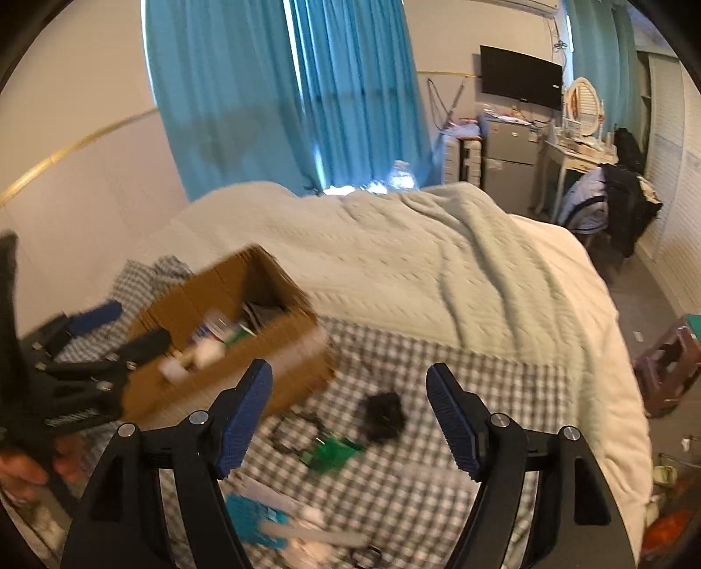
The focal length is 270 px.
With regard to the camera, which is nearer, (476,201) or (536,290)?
(536,290)

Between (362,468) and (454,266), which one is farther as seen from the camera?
(454,266)

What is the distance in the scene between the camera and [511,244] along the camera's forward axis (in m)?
0.504

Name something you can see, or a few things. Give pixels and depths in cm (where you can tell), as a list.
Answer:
- checked cloth (438,482): 24.9 cm
- small stool (670,363)
- open cardboard box (289,346): 28.5 cm
- pale green blanket (438,263): 50.9 cm
- green packet (333,451): 27.9 cm

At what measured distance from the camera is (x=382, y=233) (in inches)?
23.58

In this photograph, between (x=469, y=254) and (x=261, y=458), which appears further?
(x=469, y=254)

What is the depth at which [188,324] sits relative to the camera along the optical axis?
1.233 ft

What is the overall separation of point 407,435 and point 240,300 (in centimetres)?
32.7

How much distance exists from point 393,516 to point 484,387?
0.697 ft

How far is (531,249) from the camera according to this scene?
0.495m

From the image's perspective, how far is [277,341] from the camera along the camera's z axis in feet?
0.893

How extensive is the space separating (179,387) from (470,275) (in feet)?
1.593

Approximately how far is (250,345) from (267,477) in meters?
0.159

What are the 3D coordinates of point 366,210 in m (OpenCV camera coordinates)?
(0.039, -0.218, 0.671)

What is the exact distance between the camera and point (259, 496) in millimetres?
227

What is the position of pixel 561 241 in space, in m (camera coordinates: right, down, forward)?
(0.595, -0.152, 0.583)

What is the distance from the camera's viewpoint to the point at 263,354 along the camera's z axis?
26.7 cm

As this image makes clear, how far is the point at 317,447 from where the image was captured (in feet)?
0.925
